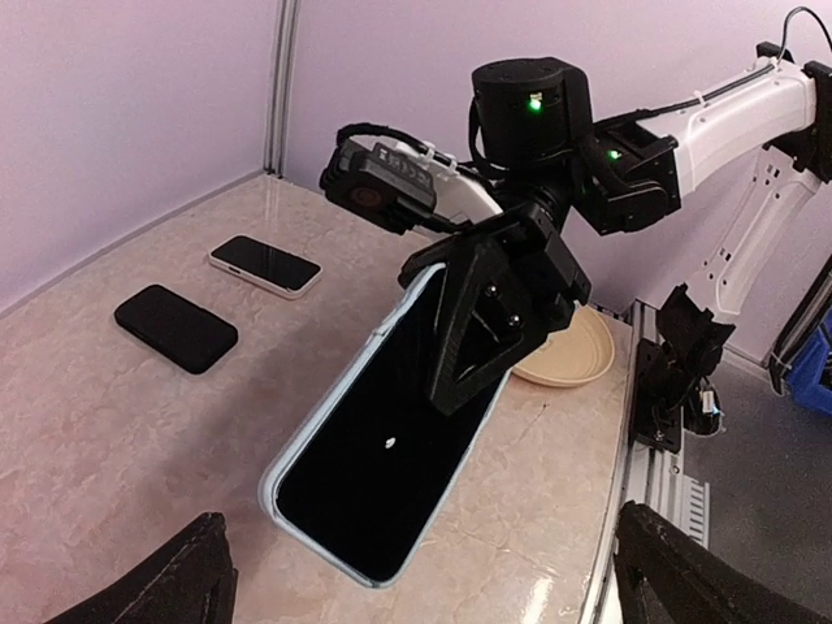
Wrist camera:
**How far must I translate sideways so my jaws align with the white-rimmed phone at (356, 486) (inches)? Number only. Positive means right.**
-1.0

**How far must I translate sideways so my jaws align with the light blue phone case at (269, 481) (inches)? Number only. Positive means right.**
-2.1

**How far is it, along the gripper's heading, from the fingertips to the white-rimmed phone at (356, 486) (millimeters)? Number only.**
65

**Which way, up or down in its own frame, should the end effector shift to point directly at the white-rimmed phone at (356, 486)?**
down

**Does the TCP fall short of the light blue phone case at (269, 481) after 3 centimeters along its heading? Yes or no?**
yes

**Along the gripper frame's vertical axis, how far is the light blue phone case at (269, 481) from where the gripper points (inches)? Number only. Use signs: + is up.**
-1.4

